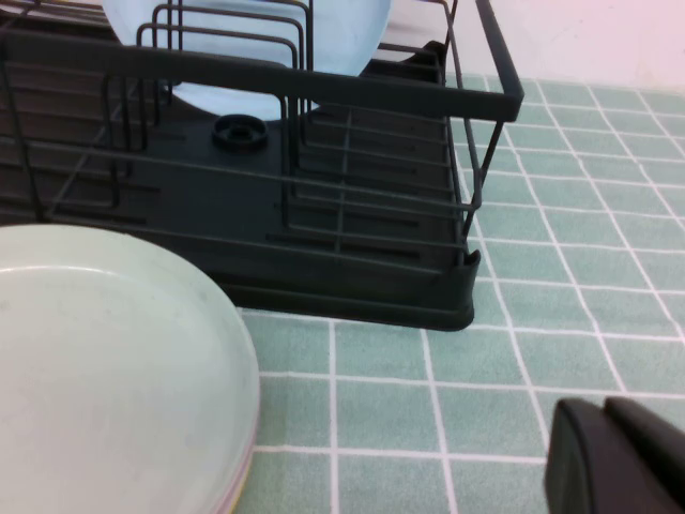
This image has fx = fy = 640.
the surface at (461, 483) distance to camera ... 25.0 centimeters
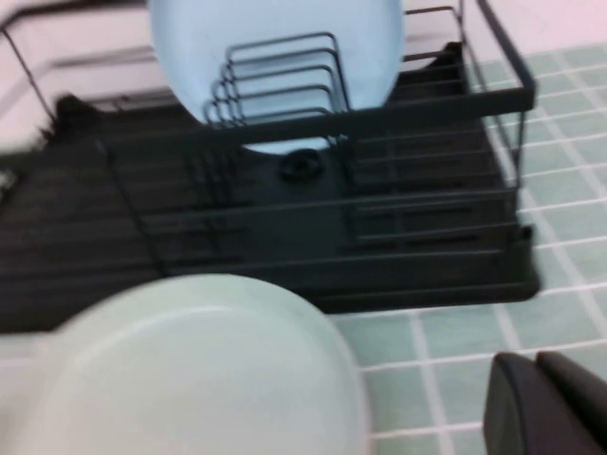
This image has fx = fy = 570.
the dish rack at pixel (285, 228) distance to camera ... 36.4 centimeters
